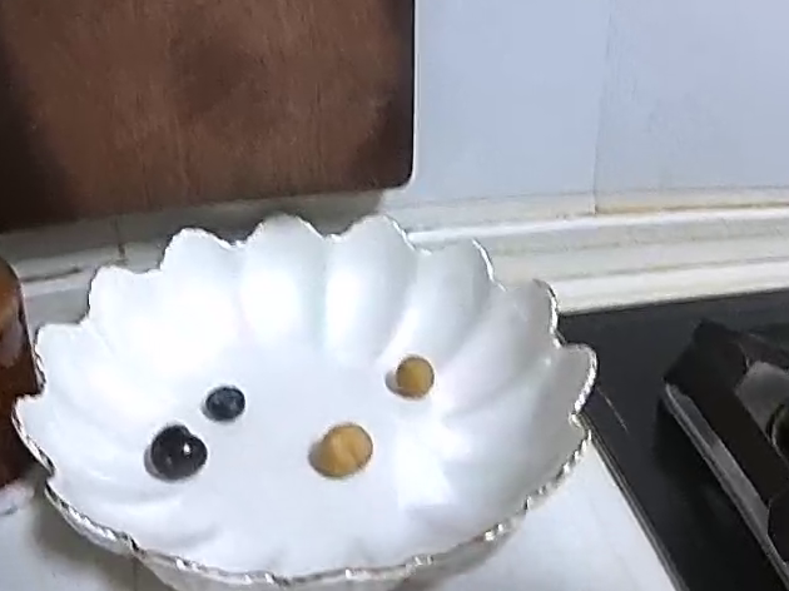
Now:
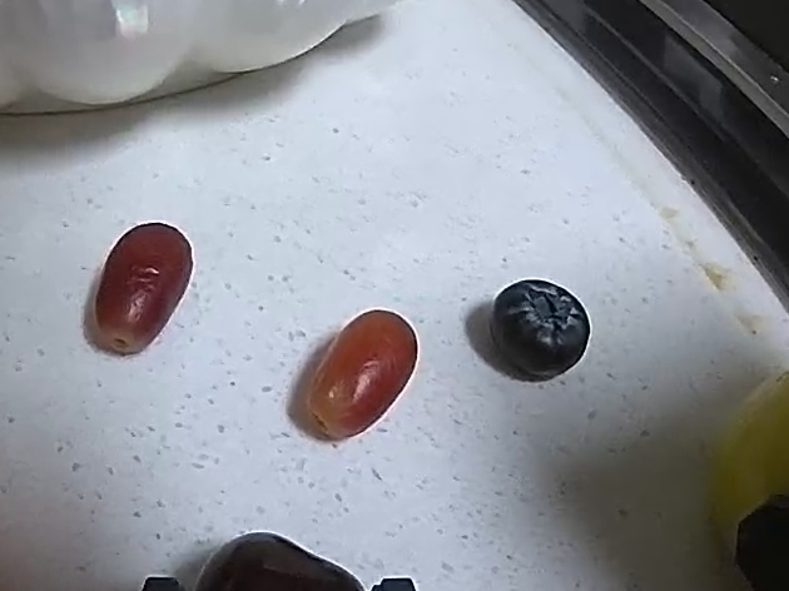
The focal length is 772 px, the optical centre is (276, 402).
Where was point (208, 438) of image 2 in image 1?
out of view
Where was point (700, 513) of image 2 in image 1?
out of view
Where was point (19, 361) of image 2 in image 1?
out of view
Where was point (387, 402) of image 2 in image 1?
out of view
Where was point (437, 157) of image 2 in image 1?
out of view
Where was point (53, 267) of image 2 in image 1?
out of view
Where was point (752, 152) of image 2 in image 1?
out of view
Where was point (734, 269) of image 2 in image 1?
out of view
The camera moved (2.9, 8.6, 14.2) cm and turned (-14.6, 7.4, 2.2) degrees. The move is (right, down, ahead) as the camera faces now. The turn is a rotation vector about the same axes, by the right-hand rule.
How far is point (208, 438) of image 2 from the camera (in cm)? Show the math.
Same point in image 1: out of view, so can't triangulate
Depth by eye ~ 15.6 cm
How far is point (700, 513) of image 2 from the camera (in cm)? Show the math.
Same point in image 1: out of view, so can't triangulate
Depth by eye ~ 14.4 cm
